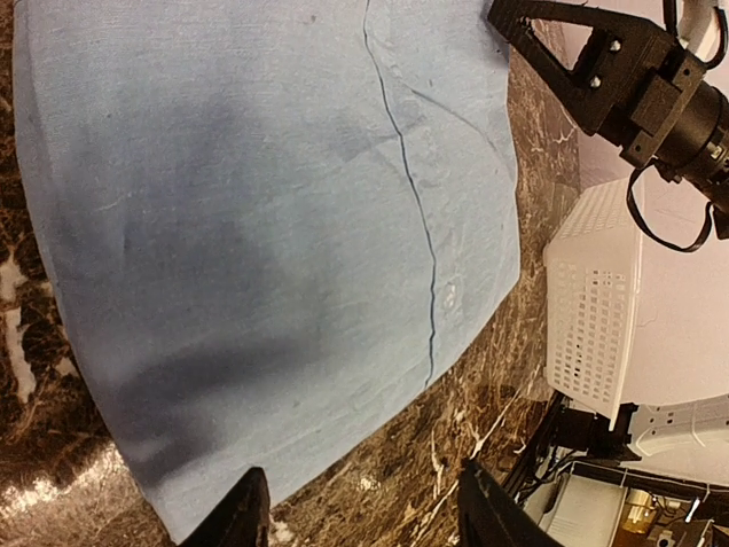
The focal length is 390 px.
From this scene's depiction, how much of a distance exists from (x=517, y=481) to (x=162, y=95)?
0.536m

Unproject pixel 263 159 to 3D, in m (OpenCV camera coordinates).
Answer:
(-0.034, -0.038, 0.125)

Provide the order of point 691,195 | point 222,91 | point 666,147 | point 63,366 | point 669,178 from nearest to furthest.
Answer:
point 63,366 → point 222,91 → point 666,147 → point 669,178 → point 691,195

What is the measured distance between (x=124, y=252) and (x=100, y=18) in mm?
70

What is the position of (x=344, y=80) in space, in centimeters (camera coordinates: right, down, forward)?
(-0.8, -7.6, 14.4)

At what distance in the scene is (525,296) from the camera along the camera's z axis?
0.359 metres

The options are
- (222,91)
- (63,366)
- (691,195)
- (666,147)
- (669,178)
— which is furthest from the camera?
(691,195)

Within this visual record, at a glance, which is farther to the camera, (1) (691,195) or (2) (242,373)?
(1) (691,195)

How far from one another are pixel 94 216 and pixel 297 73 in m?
0.085

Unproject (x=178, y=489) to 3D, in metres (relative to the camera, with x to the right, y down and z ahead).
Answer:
(-0.062, 0.072, 0.108)

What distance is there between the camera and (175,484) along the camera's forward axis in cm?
10.8

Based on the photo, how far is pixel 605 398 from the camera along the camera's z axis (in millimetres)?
377

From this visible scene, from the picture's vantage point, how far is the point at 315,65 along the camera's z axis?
0.440ft

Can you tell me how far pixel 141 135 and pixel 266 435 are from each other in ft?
0.362

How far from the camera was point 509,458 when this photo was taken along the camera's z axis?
0.397 m

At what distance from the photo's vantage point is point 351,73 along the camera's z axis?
146mm

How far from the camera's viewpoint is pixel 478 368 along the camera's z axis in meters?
0.288

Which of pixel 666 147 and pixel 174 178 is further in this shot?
pixel 666 147

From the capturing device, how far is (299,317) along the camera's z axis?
14.2 cm

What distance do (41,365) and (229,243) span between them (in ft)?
0.227

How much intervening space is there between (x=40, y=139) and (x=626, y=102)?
22.7cm

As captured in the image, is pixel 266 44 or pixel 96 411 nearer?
pixel 96 411

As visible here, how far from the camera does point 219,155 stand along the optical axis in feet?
0.373
